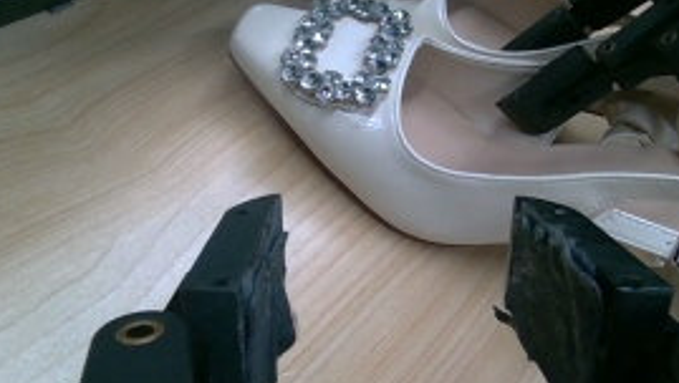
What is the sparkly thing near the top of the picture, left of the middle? It is a squarish ornament of clear rhinestones, like a decorative buckle, on the front of a white shoe.
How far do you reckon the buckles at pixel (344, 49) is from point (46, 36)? Around 0.116 meters.
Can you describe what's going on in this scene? A glossy off-white women's shoe with a jeweled ornament on its front lies on a light wood-grain surface. Two black gripper jaws reach in from the bottom of the view, and more black mechanical parts show at the upper right, overlapping the shoe.
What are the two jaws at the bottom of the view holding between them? Nothing; they're open and empty.
